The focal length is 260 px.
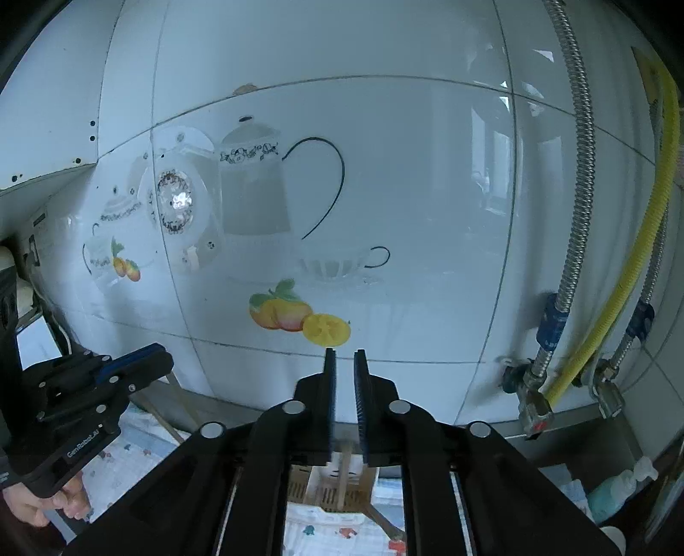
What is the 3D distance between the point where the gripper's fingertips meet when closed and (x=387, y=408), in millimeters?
51

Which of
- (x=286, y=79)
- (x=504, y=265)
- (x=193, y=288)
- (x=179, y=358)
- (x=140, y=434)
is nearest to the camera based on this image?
(x=286, y=79)

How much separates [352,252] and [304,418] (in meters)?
0.153

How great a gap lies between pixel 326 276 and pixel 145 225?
0.214m

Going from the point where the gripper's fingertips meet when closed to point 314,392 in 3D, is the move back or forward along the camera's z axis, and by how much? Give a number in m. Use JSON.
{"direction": "back", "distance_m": 0.041}

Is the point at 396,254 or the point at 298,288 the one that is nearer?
the point at 396,254

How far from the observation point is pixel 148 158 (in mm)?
193

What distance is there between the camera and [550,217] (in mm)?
164

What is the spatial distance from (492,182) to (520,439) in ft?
1.063

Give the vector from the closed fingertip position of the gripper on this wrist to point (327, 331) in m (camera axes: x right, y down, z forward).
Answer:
(-0.014, 0.002, 0.116)

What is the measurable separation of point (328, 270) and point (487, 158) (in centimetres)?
15.8

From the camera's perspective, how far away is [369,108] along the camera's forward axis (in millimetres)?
158

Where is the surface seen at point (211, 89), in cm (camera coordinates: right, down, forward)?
(-11.3, -17.6, 15.9)

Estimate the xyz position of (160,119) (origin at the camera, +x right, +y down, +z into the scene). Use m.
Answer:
(-0.179, -0.170, 0.173)

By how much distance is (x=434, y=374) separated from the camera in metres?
0.250

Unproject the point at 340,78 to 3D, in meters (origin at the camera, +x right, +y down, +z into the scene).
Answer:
(0.000, -0.157, 0.149)

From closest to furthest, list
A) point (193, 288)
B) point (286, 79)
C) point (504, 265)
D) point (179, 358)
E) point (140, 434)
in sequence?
point (286, 79)
point (504, 265)
point (193, 288)
point (179, 358)
point (140, 434)

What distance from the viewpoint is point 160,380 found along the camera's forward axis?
344 mm

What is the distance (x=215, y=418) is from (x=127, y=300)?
0.215m

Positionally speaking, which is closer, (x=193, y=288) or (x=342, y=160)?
(x=342, y=160)

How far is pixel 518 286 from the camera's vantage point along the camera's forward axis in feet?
0.641

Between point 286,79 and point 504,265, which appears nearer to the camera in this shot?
point 286,79

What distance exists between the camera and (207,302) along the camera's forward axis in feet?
0.837

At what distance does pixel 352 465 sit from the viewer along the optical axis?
239 mm

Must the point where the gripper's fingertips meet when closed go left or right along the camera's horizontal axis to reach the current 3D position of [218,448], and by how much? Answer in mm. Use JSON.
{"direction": "left", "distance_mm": 34}

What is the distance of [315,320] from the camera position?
0.243 metres

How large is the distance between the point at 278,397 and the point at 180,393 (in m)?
0.181
